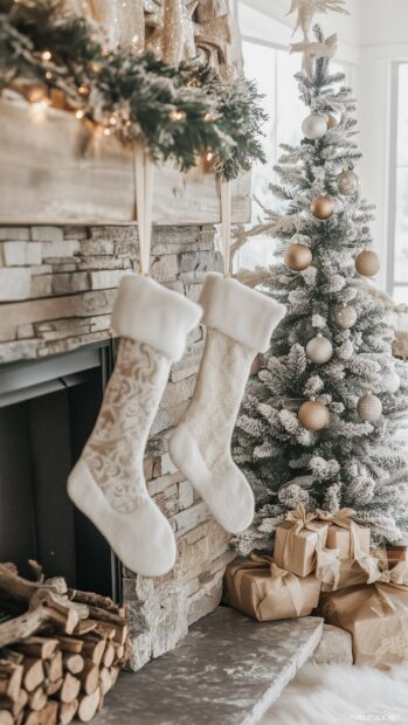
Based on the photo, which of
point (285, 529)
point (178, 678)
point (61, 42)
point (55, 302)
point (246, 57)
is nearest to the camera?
point (61, 42)

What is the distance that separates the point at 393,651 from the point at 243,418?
30.6 inches

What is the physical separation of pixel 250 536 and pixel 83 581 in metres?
0.58

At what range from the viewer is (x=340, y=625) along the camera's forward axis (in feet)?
8.14

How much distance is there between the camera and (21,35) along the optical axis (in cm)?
136

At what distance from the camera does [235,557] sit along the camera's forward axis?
8.55 feet

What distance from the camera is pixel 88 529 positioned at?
2117 millimetres

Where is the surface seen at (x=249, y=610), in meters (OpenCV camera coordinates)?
(0.13, 0.69, 2.42)

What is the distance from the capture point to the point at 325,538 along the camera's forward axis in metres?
2.46

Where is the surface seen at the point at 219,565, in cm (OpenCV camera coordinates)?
(4, 58, 250)

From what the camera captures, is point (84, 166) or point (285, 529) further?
point (285, 529)

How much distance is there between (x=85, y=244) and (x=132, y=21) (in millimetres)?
477

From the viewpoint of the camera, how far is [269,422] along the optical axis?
8.43 feet

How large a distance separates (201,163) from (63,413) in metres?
0.68

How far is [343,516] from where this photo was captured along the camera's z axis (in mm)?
2508

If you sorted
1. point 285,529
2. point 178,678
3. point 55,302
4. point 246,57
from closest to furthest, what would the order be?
point 55,302 < point 178,678 < point 285,529 < point 246,57

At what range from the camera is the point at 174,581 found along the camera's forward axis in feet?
7.25

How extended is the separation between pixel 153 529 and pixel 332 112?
1449mm

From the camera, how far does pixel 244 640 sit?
90.2 inches

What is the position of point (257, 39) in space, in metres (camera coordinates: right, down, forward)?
(0.19, -1.15, 3.10)

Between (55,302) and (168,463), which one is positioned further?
(168,463)

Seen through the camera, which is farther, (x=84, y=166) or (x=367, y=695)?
(x=367, y=695)

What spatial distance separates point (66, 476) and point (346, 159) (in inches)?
49.0
